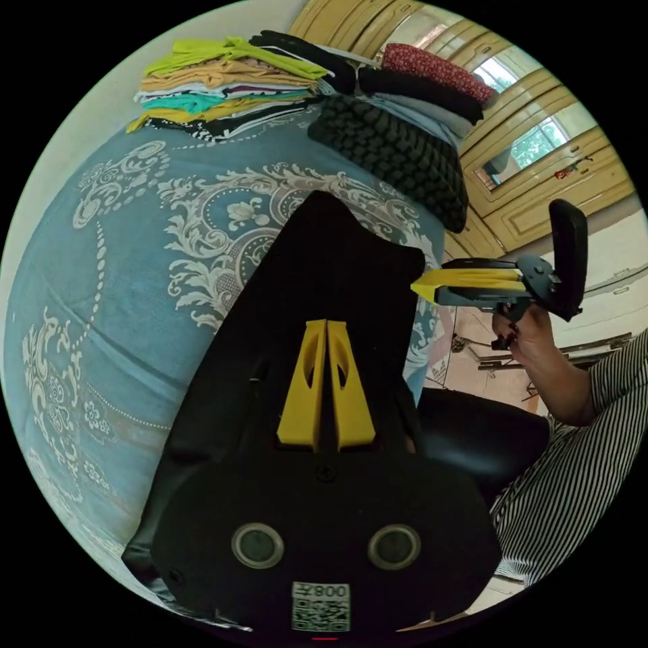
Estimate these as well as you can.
1. I want the one farther from the camera, the spot at pixel 279,204 or the spot at pixel 155,349.
It's the spot at pixel 279,204.
2. For this image, is the camera closer to the spot at pixel 401,256 or not, when compared with the spot at pixel 240,292?
no
3. Distance of the spot at pixel 350,250 from the lens in millimeters?
I'd estimate 275 millimeters.
